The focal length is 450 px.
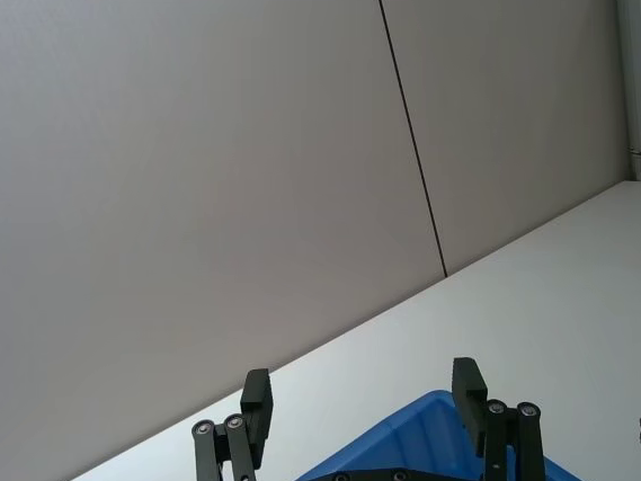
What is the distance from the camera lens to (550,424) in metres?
0.366

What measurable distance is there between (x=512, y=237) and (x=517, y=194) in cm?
6.9

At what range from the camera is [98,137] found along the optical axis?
1.447 ft

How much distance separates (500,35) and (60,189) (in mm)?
597

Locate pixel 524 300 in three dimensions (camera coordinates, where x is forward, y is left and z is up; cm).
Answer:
(54.4, -25.4, -7.4)

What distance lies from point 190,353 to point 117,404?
9.1cm

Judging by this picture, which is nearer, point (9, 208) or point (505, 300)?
point (9, 208)

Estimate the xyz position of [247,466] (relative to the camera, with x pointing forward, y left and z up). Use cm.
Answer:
(14.6, 2.4, -7.3)

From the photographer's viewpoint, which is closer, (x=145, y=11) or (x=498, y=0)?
(x=145, y=11)

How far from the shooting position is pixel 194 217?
49.4 centimetres

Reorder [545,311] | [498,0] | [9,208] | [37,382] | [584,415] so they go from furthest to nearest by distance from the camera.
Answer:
[498,0]
[545,311]
[37,382]
[9,208]
[584,415]

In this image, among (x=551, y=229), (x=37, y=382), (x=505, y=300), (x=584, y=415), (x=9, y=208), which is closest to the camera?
(x=584, y=415)

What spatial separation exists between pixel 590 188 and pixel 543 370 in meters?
0.477

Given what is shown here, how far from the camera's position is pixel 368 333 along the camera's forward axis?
575 mm

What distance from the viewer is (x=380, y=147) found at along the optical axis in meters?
0.576

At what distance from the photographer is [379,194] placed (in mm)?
588

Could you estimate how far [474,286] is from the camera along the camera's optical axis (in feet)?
1.984

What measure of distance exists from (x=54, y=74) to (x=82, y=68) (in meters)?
0.025

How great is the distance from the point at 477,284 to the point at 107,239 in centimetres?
46.4

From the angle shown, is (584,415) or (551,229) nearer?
(584,415)

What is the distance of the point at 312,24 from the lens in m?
0.510

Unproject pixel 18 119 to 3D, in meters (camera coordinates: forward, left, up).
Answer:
(0.411, 0.276, 0.111)

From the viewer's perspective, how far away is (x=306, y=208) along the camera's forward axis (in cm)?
54.9
